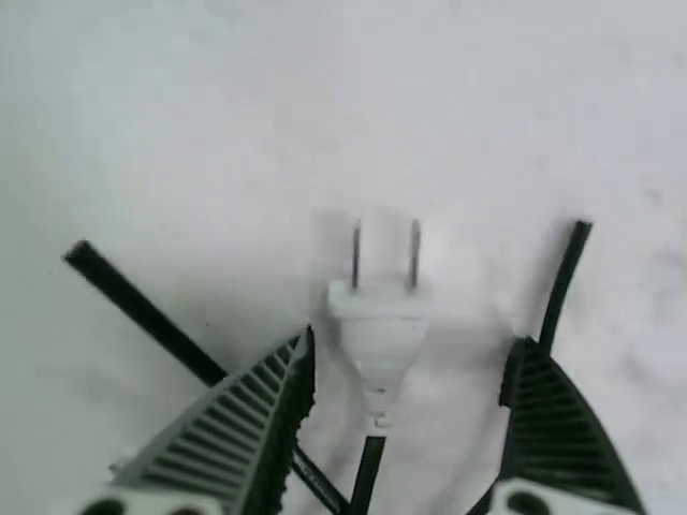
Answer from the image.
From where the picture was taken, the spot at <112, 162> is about 4.4 in away.
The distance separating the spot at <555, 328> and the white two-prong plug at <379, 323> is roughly 1.8 in.
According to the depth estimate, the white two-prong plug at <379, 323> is 4.6 in from the camera.
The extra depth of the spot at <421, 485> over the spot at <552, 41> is 1.8 in.
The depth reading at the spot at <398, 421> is 5.4 in.
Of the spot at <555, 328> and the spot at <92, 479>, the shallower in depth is the spot at <555, 328>.
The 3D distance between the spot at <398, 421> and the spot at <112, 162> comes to 3.9 in.
